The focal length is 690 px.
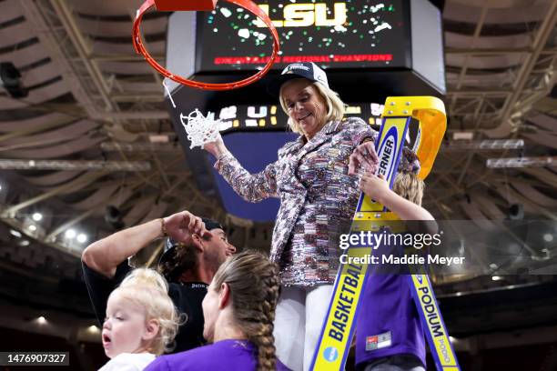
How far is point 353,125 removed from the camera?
8.00ft

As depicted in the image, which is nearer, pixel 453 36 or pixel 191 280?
pixel 191 280

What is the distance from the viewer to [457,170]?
12.8 meters

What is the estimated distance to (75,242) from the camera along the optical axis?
14.5 meters

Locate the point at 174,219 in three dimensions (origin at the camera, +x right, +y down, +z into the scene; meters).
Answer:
(-0.36, 0.12, 2.38)

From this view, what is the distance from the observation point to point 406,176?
2.27 meters

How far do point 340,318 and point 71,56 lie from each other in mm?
8010

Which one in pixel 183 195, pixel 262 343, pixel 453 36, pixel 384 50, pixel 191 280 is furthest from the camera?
pixel 183 195

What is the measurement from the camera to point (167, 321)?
202 centimetres

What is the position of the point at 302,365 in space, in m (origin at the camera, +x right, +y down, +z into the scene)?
(0.08, 0.56, 2.16)

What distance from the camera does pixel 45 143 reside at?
1130 centimetres

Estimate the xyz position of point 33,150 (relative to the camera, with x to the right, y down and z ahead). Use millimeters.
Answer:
(-4200, -600, 11820)

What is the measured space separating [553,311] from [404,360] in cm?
1169

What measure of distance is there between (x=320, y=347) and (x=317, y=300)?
234 millimetres

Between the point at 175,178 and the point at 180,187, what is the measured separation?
12.4 inches

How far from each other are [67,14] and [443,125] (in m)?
6.80

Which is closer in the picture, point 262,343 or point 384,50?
point 262,343

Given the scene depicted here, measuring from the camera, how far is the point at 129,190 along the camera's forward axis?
1403 cm

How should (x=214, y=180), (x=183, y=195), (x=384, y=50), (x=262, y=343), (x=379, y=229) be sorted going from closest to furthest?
(x=262, y=343), (x=379, y=229), (x=384, y=50), (x=214, y=180), (x=183, y=195)

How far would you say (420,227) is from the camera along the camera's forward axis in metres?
2.05

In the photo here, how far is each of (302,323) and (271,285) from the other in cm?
52

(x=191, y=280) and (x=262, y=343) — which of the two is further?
(x=191, y=280)

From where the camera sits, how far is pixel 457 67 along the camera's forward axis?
394 inches
